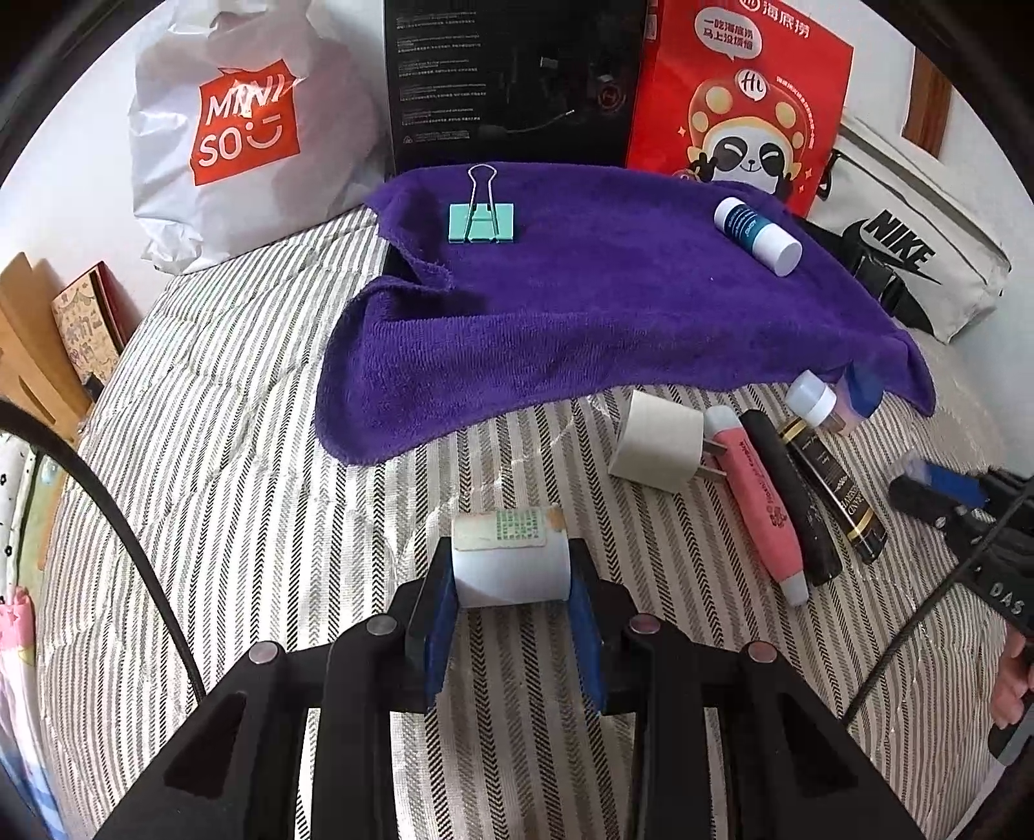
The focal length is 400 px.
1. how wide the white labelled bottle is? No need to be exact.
3 cm.
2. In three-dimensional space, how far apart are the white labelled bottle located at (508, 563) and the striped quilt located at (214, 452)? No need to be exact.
15 cm.
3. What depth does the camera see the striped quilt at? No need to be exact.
15 cm.
